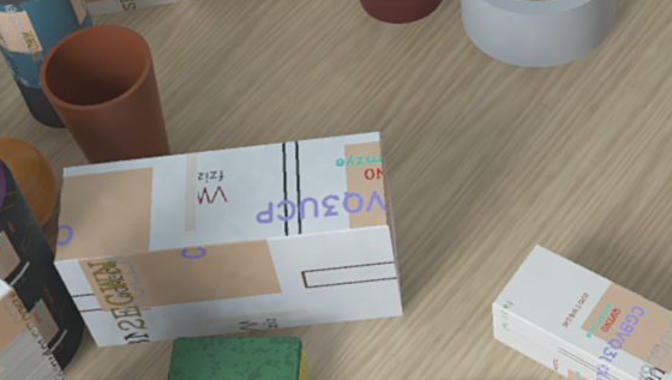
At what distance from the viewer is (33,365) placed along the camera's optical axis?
569 mm

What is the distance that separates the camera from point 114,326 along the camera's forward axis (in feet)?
2.433

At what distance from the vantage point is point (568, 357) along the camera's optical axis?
2.276 feet

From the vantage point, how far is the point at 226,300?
2.379 ft

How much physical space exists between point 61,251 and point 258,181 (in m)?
0.109

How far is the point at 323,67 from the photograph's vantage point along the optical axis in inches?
34.08

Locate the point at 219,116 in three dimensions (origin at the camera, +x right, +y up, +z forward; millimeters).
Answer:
(-75, 47, 852)

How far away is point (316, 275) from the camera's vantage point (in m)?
0.709

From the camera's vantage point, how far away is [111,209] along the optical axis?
27.74 inches

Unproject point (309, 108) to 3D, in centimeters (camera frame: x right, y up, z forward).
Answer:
(-1.7, 5.2, 84.6)

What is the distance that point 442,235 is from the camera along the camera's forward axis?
0.776m

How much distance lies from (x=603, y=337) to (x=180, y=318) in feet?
0.754

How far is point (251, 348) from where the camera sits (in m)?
0.714

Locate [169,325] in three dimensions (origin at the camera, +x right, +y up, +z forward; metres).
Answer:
(-0.093, -0.076, 0.743)
